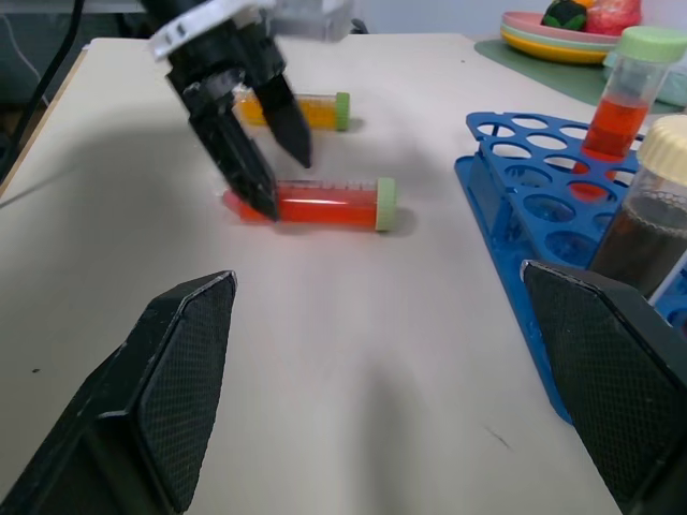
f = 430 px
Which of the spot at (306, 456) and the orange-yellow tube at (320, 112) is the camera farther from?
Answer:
The orange-yellow tube at (320, 112)
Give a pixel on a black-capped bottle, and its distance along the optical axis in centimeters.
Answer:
Black-capped bottle not visible
